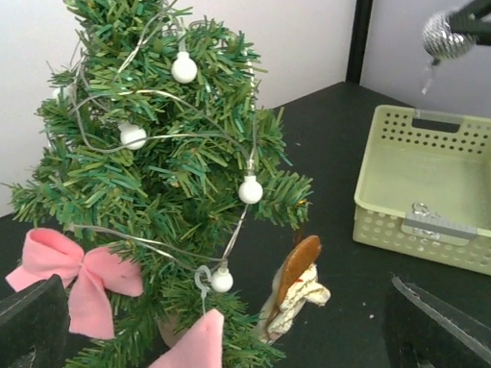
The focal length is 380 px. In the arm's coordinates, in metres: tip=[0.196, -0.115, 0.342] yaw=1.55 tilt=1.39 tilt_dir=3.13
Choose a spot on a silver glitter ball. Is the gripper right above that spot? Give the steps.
Silver glitter ball: at (445, 44)
Spot straight below the gripper: below the image
Offset right in the image ≈ 0.197 m
Offset up in the image ≈ 0.286 m
Image right, in the arm's axes = (cos(yaw), sin(yaw)) = (cos(1.55), sin(1.55)) = (0.021, 1.000)
Image up, in the arm's axes = (-sin(yaw), cos(yaw)) = (-1.000, 0.021)
Move = offset right * image right + offset up * image up = 0.197 * (0.021, 1.000) + 0.286 * (-1.000, 0.021) = (-0.282, 0.203) m
Target = tip + move = (0.196, -0.115) + (-0.282, 0.203) = (-0.086, 0.088) m
Length of the move = sqrt((-0.282)^2 + 0.203^2) = 0.347 m
Lined up (within 0.02 m)? 0.347 >= 0.02, so no
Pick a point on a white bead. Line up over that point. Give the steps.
White bead: at (251, 190)
Spot straight below the gripper: below the image
Offset right in the image ≈ 0.012 m
Offset up in the image ≈ 0.129 m
Image right, in the arm's axes = (cos(yaw), sin(yaw)) = (cos(1.55), sin(1.55)) = (0.021, 1.000)
Image up, in the arm's axes = (-sin(yaw), cos(yaw)) = (-1.000, 0.021)
Move = offset right * image right + offset up * image up = 0.012 * (0.021, 1.000) + 0.129 * (-1.000, 0.021) = (-0.129, 0.015) m
Target = tip + move = (0.196, -0.115) + (-0.129, 0.015) = (0.067, -0.100) m
Length of the move = sqrt((-0.129)^2 + 0.015^2) = 0.130 m
Already lined up (within 0.02 m)? 0.130 >= 0.02, so no
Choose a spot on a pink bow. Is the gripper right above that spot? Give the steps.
Pink bow: at (52, 255)
Spot straight below the gripper: below the image
Offset right in the image ≈ -0.139 m
Offset up in the image ≈ 0.134 m
Image right, in the arm's axes = (cos(yaw), sin(yaw)) = (cos(1.55), sin(1.55)) = (0.021, 1.000)
Image up, in the arm's axes = (-sin(yaw), cos(yaw)) = (-1.000, 0.021)
Move = offset right * image right + offset up * image up = -0.139 * (0.021, 1.000) + 0.134 * (-1.000, 0.021) = (-0.137, -0.136) m
Target = tip + move = (0.196, -0.115) + (-0.137, -0.136) = (0.059, -0.251) m
Length of the move = sqrt((-0.137)^2 + (-0.136)^2) = 0.193 m
Lined up (within 0.02 m)? 0.193 >= 0.02, so no
